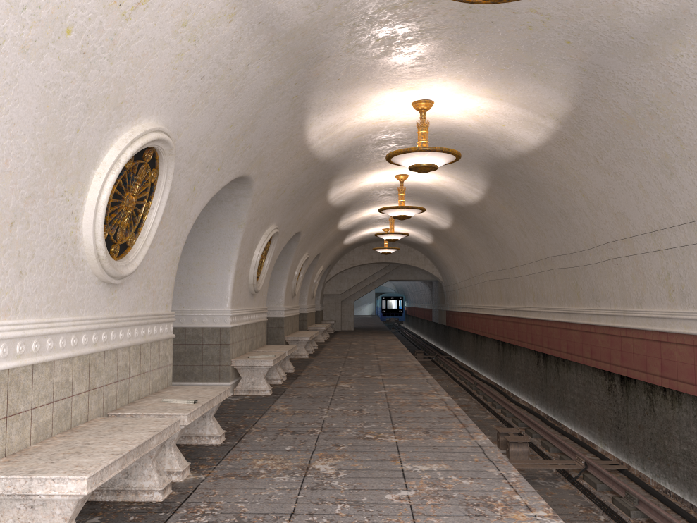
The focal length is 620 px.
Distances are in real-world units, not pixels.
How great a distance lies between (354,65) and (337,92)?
652mm

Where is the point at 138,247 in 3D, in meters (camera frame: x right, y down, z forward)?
(-1.68, -0.11, 4.99)

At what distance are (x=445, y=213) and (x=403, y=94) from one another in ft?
29.4

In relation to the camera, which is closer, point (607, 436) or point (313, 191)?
point (607, 436)

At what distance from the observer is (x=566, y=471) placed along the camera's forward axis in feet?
29.0

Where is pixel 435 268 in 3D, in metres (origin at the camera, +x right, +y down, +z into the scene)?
(3.83, 0.32, 27.43)

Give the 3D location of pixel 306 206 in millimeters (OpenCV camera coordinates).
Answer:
(-816, -1068, 12050)

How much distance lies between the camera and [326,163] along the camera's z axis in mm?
10222

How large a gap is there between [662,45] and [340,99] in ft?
11.7

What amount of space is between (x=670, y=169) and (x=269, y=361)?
5.64 metres

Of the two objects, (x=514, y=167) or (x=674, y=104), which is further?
(x=514, y=167)

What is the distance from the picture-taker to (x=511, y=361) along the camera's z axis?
16.1 meters

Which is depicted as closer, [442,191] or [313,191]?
[313,191]

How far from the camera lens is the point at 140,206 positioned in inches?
204

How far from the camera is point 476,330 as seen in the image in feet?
67.6

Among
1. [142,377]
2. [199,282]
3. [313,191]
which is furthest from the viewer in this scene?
[313,191]

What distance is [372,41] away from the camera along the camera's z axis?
20.3 ft

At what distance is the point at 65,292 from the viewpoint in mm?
3998

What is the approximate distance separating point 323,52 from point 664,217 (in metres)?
4.29

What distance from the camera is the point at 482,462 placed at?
5.22 metres

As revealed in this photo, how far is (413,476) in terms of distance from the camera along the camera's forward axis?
15.7ft

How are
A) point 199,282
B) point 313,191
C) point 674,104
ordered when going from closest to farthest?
point 674,104 < point 199,282 < point 313,191

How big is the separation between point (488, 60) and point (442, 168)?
5355 millimetres
